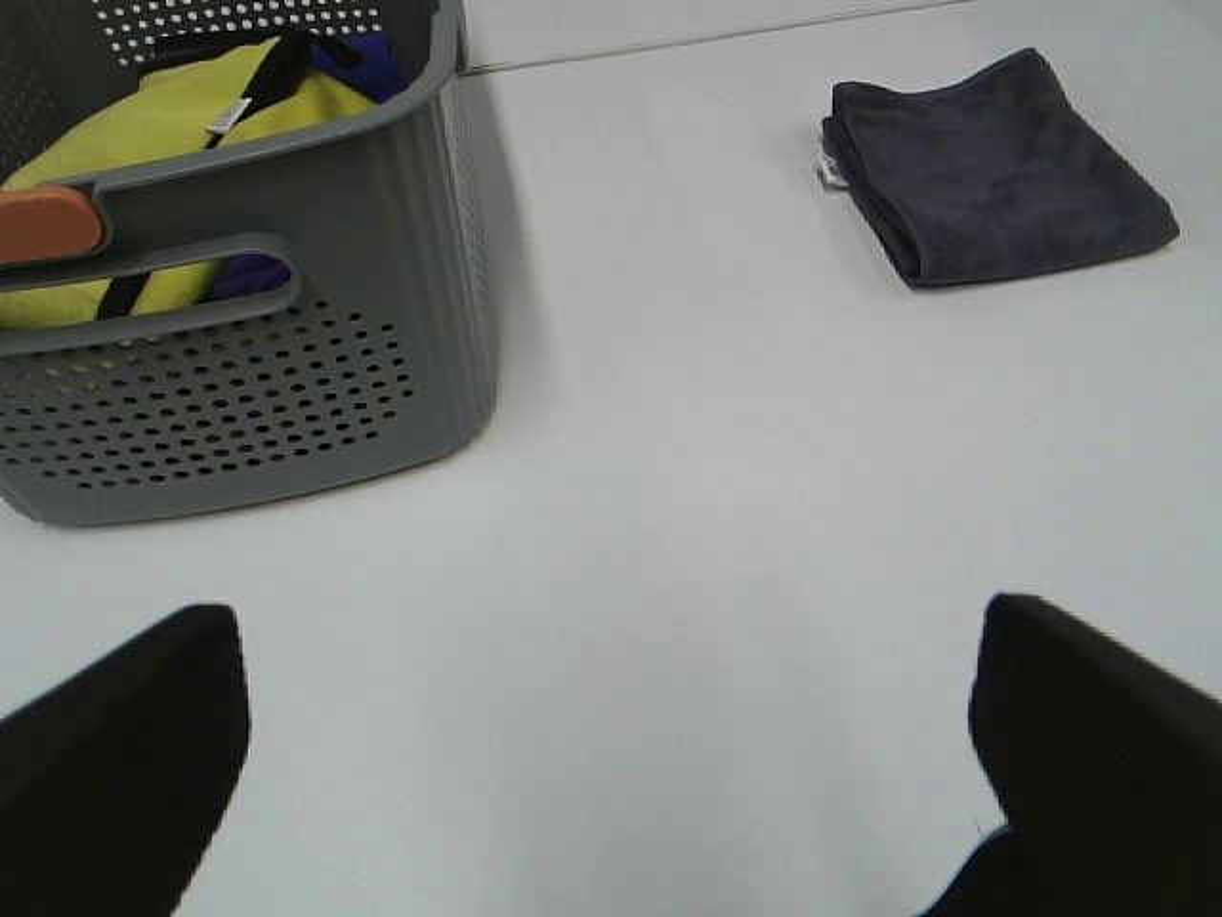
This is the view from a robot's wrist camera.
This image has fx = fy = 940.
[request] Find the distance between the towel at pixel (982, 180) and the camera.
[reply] about 52.9 centimeters
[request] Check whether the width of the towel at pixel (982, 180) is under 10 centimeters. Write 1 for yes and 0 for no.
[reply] 0
